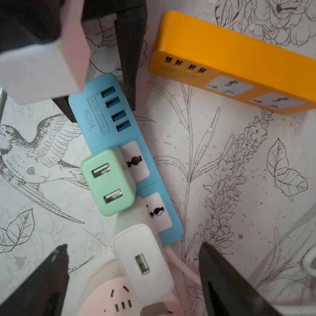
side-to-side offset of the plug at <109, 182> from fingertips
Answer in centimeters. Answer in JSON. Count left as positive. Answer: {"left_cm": 1.8}
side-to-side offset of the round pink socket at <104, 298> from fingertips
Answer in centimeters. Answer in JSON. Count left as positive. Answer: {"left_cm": 3.0}
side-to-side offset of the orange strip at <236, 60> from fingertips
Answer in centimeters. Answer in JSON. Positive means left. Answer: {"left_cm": -8.3}
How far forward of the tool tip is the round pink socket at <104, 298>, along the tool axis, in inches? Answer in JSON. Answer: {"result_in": 1.3}
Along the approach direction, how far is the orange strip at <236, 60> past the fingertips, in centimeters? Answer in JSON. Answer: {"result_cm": 10.2}
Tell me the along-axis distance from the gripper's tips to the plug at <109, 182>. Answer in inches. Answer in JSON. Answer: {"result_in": 1.6}
